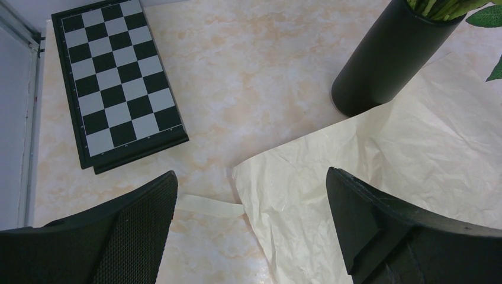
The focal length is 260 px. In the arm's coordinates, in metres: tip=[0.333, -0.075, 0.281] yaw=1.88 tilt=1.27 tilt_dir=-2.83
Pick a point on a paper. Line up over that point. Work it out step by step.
Paper: pixel (419, 146)
Where the gripper would land: (252, 220)
Gap right in the image: about 0.287 m
Gap up in the image: about 0.124 m
Image right, in the arm's axes = (cos(yaw), sin(yaw)) = (cos(1.88), sin(1.88)) = (-0.304, 0.953)
Image up, in the arm's axes = (-sin(yaw), cos(yaw)) = (-0.953, -0.304)
Move = gap right * image right + gap up * image up = 0.287 * (-0.304, 0.953) + 0.124 * (-0.953, -0.304) = (-0.205, 0.236) m
New position = tip + move = (0.333, -0.075) + (-0.205, 0.236) = (0.128, 0.161) m
Distance to move = sqrt((-0.205)^2 + 0.236^2) = 0.313 m
Lined up before moving (within 0.02 m)? 0.313 >= 0.02, so no
